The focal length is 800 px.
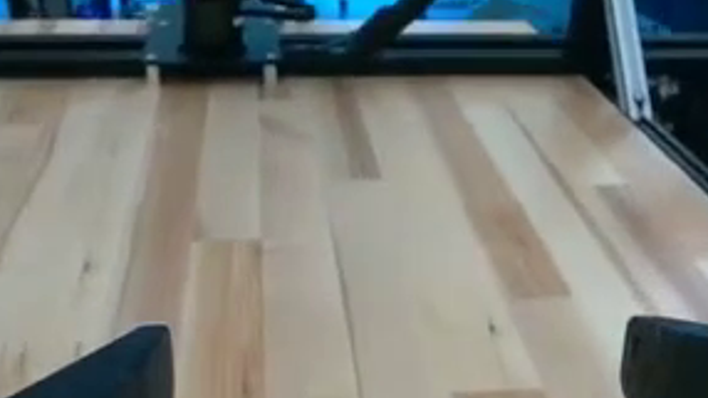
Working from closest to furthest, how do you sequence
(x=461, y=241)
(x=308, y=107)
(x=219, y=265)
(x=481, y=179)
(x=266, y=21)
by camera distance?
(x=219, y=265)
(x=461, y=241)
(x=481, y=179)
(x=308, y=107)
(x=266, y=21)

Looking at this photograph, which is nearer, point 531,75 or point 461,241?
point 461,241

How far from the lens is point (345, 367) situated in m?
0.401

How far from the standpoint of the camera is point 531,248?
1.677 feet

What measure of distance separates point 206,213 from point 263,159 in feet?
0.300

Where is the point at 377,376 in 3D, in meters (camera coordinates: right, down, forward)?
(0.011, 0.088, 0.395)

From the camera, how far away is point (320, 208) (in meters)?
0.544

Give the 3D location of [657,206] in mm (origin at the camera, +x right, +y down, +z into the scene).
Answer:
(212, 6, 572)

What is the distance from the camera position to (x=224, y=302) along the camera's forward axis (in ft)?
1.453

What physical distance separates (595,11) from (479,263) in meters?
0.396

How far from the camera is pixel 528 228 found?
1.750ft

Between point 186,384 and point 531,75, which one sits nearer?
point 186,384

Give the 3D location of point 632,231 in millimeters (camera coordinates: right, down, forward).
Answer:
(183, 22, 537)

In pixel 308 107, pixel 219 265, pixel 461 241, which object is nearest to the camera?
pixel 219 265

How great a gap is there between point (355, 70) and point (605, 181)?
0.284 metres

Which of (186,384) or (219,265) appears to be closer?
(186,384)

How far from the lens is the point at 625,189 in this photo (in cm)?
59.4

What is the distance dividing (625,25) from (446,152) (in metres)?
0.244

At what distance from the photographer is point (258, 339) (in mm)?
416

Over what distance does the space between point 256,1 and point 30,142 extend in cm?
26.2

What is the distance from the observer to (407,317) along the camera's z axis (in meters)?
0.440

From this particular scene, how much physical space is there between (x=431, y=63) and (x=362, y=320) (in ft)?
1.364

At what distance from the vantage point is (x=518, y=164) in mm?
619
